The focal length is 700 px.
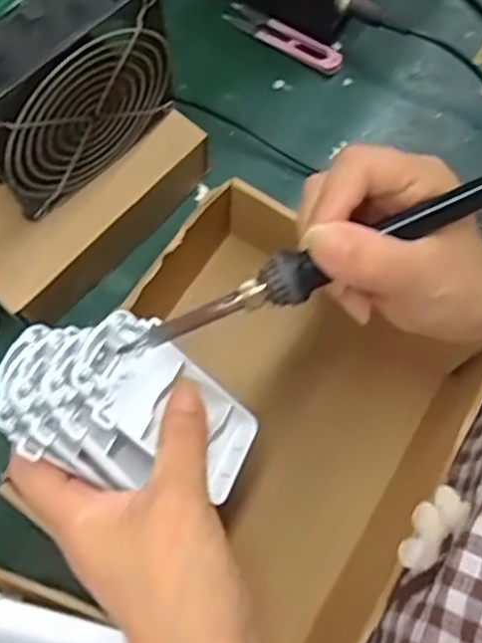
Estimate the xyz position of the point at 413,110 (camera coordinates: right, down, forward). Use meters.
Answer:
(0.132, -0.160, 0.514)

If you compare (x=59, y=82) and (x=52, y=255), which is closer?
(x=59, y=82)

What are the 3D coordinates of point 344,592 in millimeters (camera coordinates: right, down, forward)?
(58, 150, 436)

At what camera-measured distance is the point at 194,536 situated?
297 mm

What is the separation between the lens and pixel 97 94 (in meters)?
0.361

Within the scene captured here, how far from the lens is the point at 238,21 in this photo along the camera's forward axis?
524 mm

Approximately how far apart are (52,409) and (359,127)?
30.9cm

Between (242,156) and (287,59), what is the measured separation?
3.54 inches

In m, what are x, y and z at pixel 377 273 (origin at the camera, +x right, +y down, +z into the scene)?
(0.056, -0.021, 0.288)

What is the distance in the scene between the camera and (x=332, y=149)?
1.615 ft

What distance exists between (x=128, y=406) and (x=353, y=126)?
281 millimetres

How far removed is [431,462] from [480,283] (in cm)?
16.8

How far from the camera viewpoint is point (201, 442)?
325 millimetres

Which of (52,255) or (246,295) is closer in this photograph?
(246,295)

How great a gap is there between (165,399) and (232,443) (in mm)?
41

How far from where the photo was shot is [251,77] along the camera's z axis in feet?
1.668

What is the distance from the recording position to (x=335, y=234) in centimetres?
28.4

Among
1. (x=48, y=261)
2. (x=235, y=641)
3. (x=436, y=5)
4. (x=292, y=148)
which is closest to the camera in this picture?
(x=235, y=641)

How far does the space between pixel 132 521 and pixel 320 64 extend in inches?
14.24

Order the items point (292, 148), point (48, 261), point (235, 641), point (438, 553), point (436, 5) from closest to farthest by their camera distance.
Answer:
point (235, 641)
point (438, 553)
point (48, 261)
point (292, 148)
point (436, 5)

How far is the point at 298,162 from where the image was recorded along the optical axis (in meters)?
0.486

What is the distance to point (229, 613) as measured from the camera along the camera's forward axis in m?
0.293
